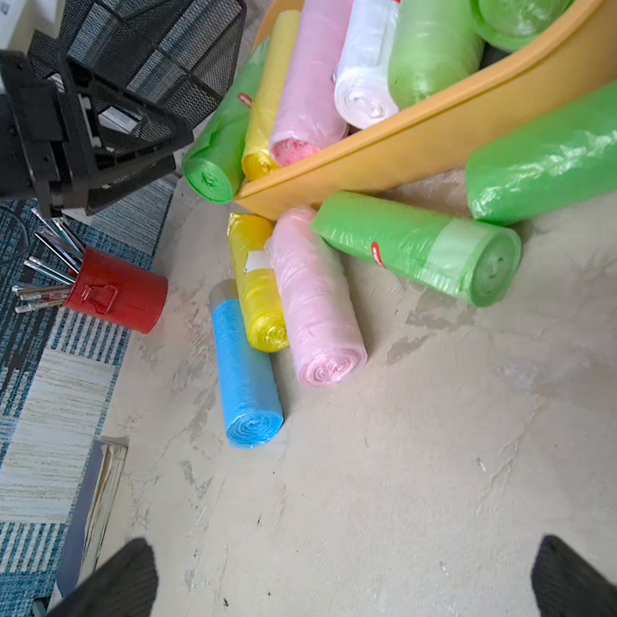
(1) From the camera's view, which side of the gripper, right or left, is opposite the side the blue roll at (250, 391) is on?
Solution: right
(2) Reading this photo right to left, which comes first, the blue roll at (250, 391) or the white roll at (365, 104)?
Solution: the white roll
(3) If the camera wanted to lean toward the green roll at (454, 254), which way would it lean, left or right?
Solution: right
